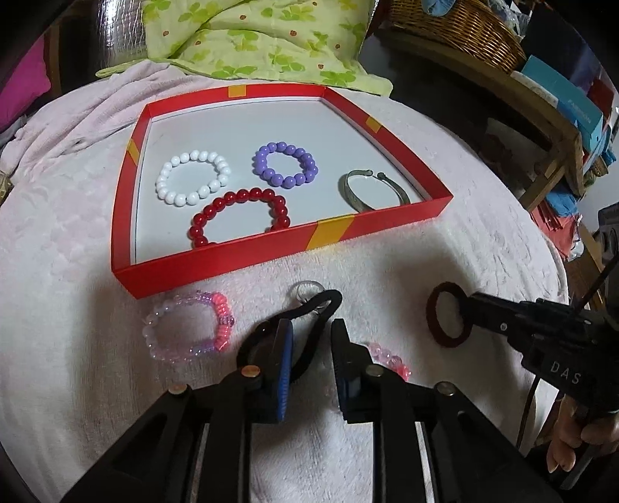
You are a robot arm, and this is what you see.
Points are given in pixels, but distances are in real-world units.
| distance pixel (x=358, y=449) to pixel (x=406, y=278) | 11.5 cm |
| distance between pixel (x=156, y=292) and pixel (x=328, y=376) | 10.8 cm |
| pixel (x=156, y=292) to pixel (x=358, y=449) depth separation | 2.3 cm |
